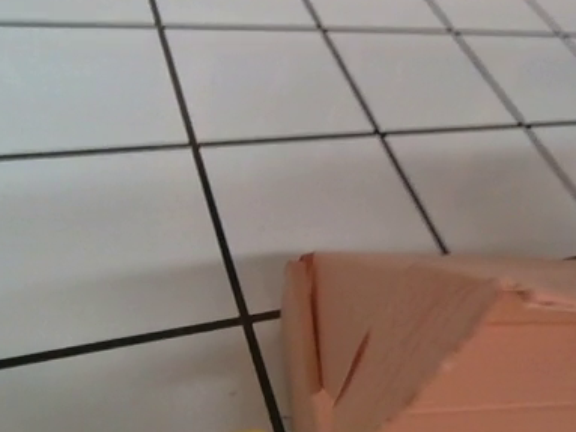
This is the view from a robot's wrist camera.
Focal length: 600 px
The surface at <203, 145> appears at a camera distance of 296 millimetres.
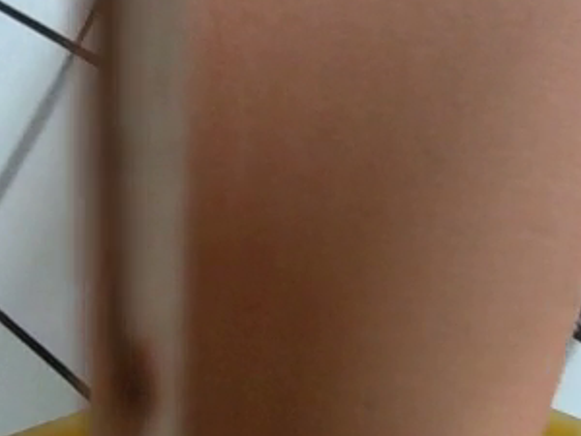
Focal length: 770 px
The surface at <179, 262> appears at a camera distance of 63 millimetres.
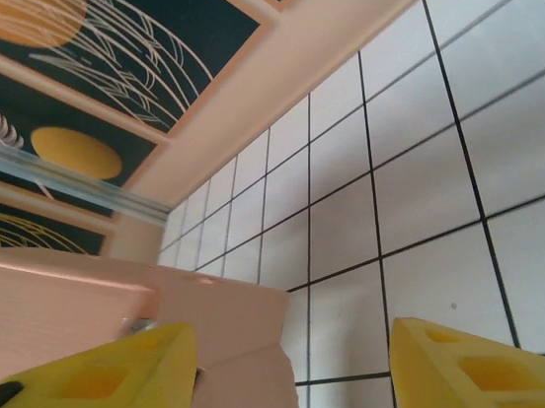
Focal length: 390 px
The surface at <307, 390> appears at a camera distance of 377 millimetres.
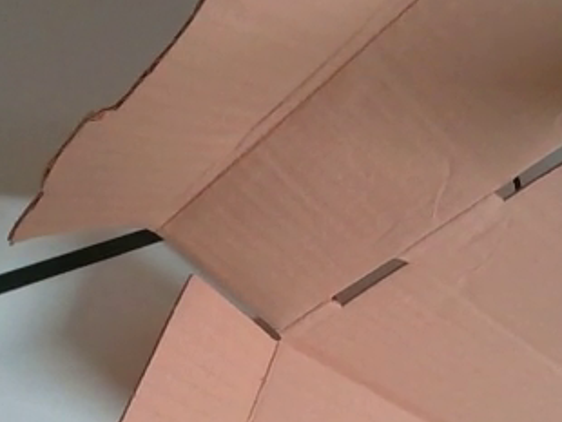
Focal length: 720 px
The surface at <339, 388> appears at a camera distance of 192 millimetres.
